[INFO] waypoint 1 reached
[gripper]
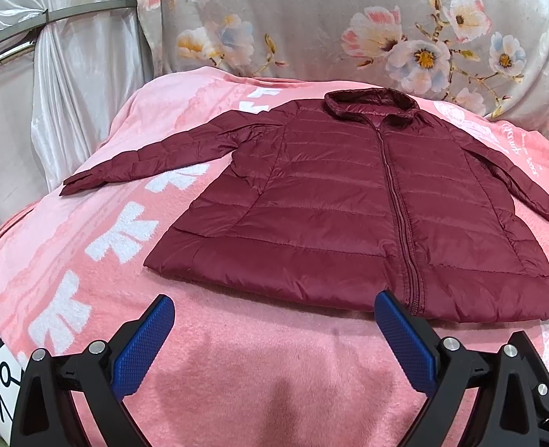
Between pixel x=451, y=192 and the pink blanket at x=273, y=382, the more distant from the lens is pixel x=451, y=192.
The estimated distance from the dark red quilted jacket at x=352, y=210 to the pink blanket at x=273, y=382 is 19.0 centimetres.
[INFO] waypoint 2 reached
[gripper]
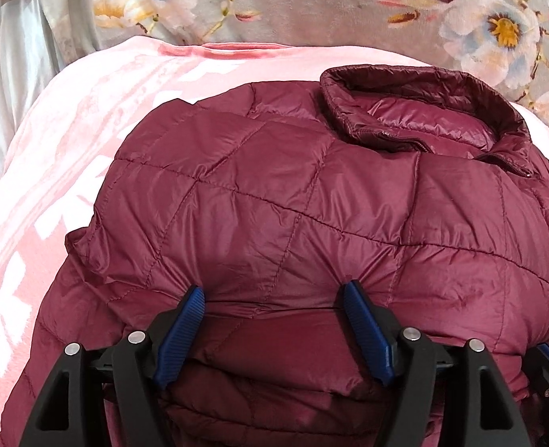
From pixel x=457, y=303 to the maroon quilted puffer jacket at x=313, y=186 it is 10.0 centimetres.
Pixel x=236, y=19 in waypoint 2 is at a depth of 31.8 centimetres.
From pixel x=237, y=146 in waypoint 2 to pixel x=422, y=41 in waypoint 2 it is 38.2 centimetres.
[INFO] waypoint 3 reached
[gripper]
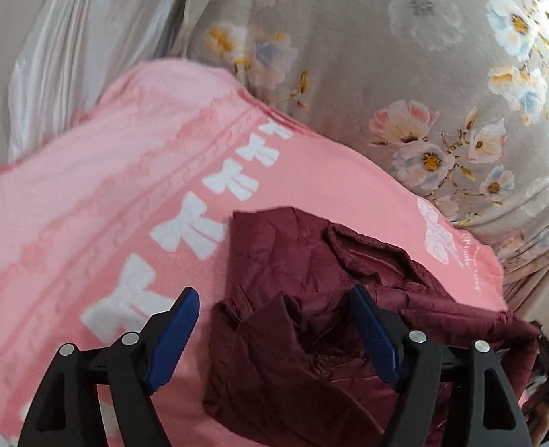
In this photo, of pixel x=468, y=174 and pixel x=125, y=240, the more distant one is pixel x=468, y=174.
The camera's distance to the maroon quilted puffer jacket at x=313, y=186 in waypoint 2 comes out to 13.5 centimetres.
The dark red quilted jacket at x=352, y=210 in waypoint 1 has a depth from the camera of 26.0 centimetres.
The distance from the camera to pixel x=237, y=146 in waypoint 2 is 15.5 centimetres.
